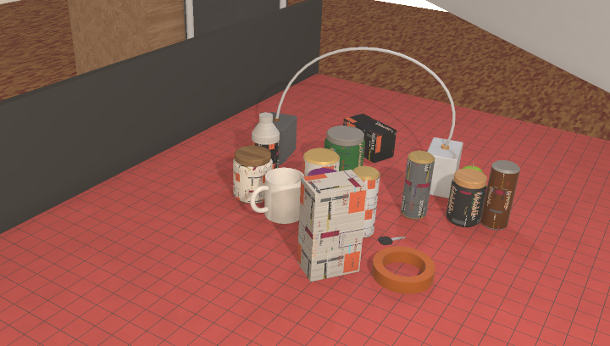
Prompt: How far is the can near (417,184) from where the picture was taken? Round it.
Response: 1.3 m

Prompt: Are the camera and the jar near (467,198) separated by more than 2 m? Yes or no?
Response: no

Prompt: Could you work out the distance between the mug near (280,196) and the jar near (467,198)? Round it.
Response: 0.4 m

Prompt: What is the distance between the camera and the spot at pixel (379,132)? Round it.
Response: 1.5 m

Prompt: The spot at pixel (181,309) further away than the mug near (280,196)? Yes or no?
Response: no

